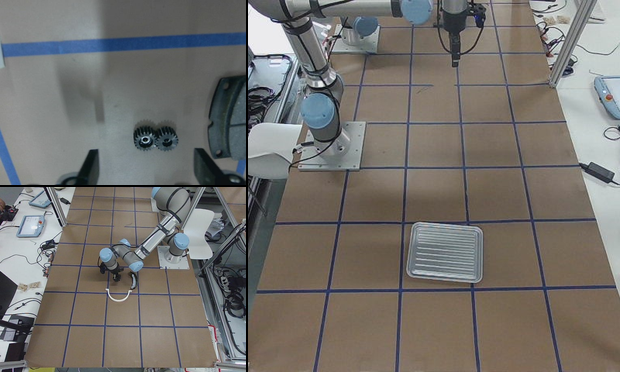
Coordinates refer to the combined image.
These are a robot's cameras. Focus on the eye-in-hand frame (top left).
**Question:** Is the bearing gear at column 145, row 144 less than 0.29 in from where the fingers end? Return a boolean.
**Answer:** false

